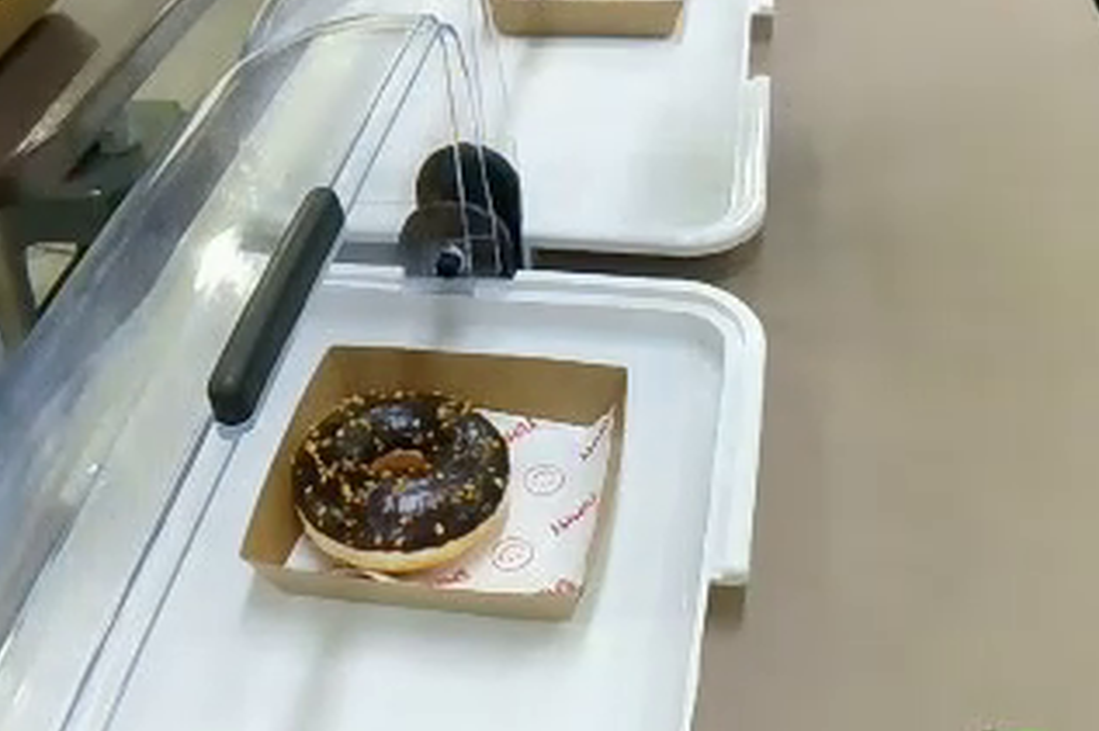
Query: Could you tell me the width of the chocolate donut located at column 403, row 469?
[a] 13.9 centimeters
[b] 20.4 centimeters
[c] 9.5 centimeters
[d] 29.9 centimeters
Result: [c] 9.5 centimeters
Query: Compare the white plastic display tray located at column 643, row 133 with the chocolate donut located at column 403, row 469: which one is closer to the camera?
[a] the white plastic display tray
[b] the chocolate donut
Result: [b] the chocolate donut
